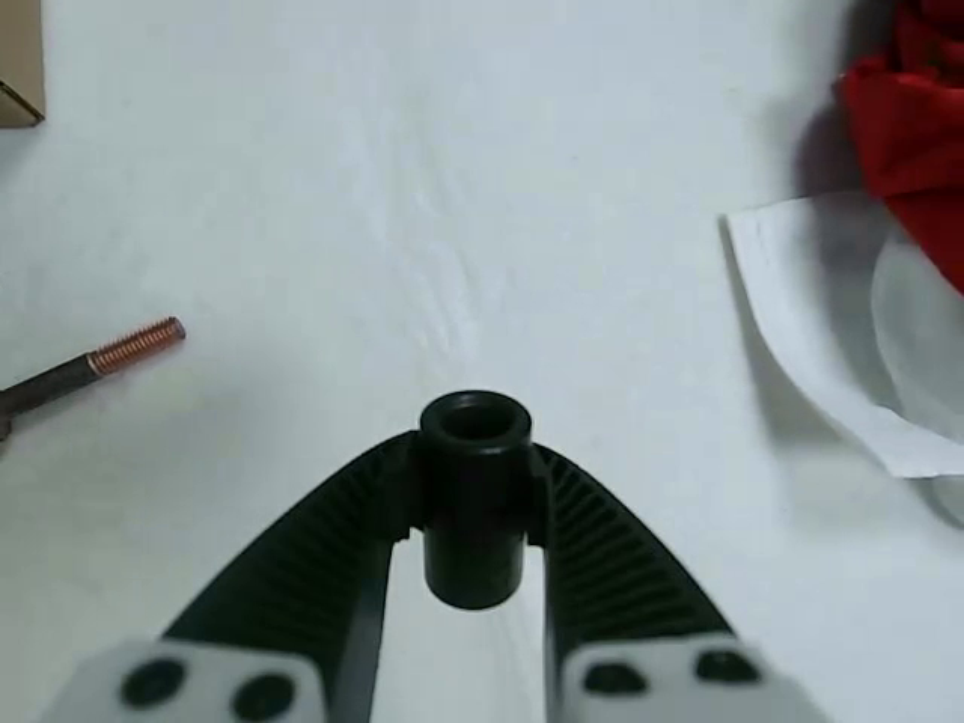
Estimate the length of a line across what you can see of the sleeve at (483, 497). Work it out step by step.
Physical size ≈ 4.4 cm
Edge pixels: (481, 390), (486, 607)
Apparent size = √((486 − 481)² + (607 − 390)²) = 217 px
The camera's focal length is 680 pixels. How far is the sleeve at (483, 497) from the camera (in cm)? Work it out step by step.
Distance from the camera = focal length × physical size / apparent size = 680 × 4.4 / 217 = 13.8 cm
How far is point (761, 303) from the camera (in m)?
0.244
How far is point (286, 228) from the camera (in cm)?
24.0
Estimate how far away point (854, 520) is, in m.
0.242
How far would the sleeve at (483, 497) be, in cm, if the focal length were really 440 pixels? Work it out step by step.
Distance from the camera = focal length × physical size / apparent size = 440 × 4.4 / 217 = 8.9 cm
